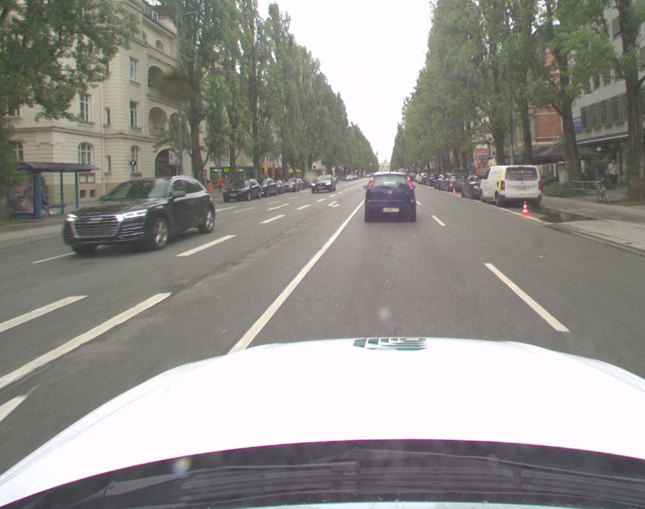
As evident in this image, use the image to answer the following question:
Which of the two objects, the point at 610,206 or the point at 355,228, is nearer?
the point at 355,228

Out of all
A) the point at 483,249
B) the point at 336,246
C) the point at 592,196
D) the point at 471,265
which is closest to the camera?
the point at 471,265

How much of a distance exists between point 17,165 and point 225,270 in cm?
1737

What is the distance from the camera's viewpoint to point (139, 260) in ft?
30.2

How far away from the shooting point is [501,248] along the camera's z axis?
8.65 metres

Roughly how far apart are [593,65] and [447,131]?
144 ft

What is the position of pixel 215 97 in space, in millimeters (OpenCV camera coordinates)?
(-8808, -13004, 37182)

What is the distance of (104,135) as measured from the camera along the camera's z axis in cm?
3858

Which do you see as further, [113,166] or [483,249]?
[113,166]

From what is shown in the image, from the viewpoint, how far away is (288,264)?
7.89 metres

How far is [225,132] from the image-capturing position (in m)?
39.4

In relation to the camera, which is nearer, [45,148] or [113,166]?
[45,148]

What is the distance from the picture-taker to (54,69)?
67.1 feet

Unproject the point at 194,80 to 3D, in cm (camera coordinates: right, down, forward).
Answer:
(-1082, -1470, 3798)

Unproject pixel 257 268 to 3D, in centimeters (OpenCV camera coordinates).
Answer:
(-101, 19, 762)

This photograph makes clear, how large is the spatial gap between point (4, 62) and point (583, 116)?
3868 centimetres

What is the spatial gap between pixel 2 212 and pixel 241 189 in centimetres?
1503

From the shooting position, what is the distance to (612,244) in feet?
27.4

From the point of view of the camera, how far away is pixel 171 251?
1025 centimetres

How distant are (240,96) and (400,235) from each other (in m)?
43.2

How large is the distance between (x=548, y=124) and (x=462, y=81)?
1398 cm

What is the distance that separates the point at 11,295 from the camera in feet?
23.3

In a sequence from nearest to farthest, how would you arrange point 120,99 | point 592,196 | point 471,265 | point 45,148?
point 471,265 → point 592,196 → point 45,148 → point 120,99
